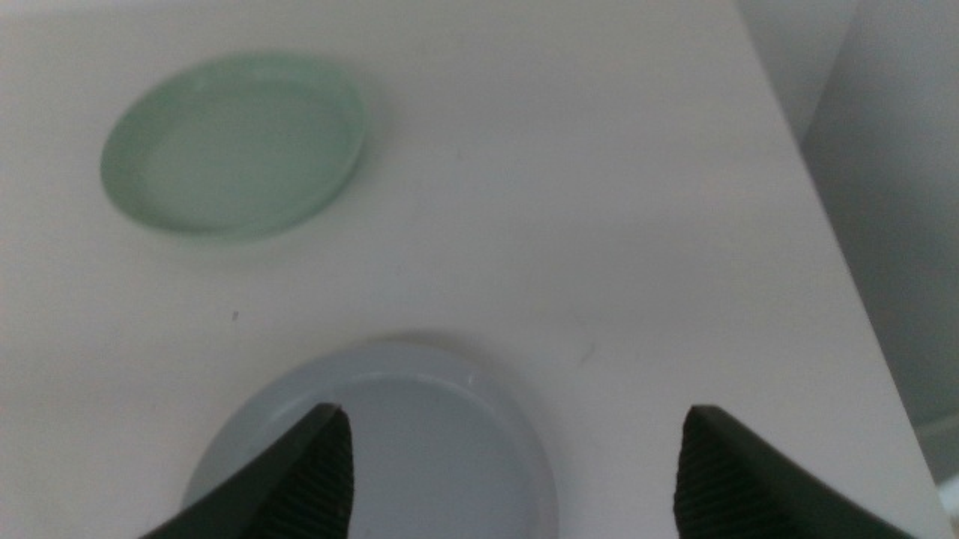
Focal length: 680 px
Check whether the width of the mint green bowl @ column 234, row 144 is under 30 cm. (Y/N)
Y
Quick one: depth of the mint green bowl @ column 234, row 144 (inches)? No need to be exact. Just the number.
20
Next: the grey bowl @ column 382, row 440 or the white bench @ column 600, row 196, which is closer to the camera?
grey bowl
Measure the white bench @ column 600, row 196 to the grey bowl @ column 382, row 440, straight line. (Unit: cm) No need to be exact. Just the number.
21
